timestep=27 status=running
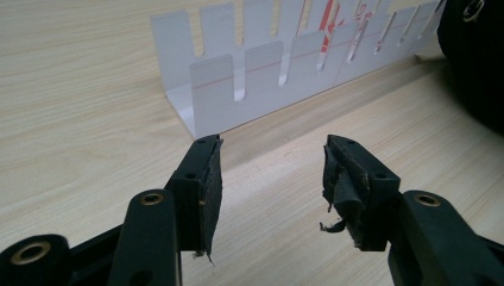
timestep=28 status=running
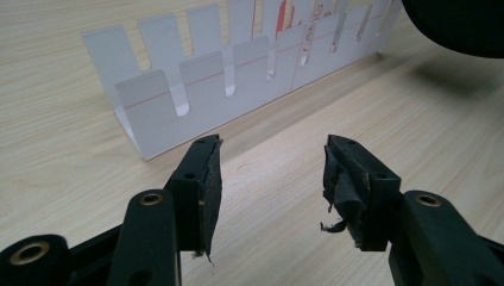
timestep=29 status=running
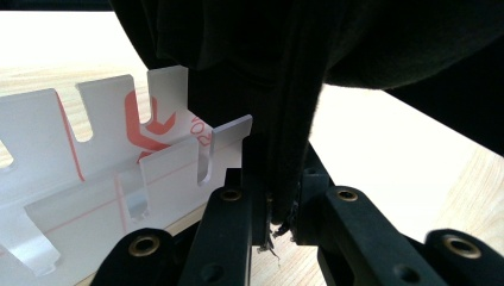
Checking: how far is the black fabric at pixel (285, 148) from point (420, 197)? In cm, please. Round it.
22 centimeters
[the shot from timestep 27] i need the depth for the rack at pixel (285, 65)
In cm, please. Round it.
19 centimeters
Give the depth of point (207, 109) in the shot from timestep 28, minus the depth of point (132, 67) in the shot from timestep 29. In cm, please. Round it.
-10 centimeters
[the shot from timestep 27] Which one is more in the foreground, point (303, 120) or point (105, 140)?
Point (105, 140)
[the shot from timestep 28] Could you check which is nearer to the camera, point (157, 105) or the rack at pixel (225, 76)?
Point (157, 105)
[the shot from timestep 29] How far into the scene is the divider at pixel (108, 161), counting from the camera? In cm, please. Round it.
17 centimeters
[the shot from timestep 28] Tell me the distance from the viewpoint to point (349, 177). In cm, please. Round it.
9 centimeters
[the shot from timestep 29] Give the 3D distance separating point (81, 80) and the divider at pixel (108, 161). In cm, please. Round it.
13 centimeters
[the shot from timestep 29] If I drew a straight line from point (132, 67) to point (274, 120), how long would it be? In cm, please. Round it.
27 centimeters
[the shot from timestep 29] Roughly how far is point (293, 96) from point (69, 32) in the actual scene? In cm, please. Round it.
37 centimeters
